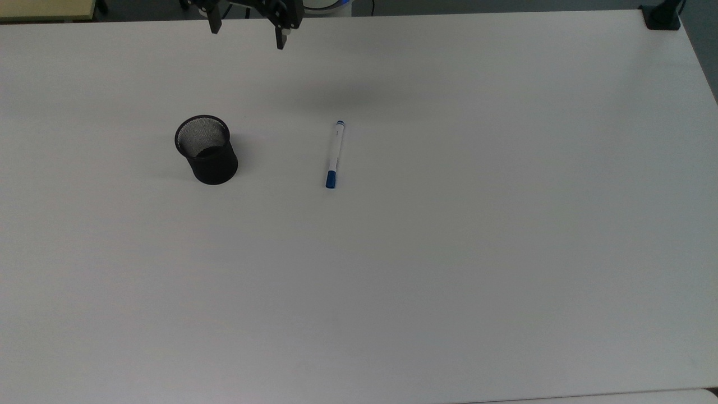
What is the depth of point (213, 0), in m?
0.616
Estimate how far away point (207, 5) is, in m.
0.634
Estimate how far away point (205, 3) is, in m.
0.630
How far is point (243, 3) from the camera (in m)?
0.615
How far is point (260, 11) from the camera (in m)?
0.612
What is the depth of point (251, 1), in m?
0.601
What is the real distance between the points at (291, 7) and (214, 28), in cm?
13.2
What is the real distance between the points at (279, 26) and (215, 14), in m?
0.097
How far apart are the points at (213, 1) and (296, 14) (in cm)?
10.4
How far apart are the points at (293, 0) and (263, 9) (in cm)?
4.1
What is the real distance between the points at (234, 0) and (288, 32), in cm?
7.6
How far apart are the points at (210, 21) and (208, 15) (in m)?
0.008
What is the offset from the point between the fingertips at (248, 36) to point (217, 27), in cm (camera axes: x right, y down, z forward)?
-4.2, -1.1, -0.3
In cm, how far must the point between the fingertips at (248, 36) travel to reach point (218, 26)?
4.4
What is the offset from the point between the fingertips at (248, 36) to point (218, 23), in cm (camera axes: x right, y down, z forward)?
-4.1, -1.7, -0.1
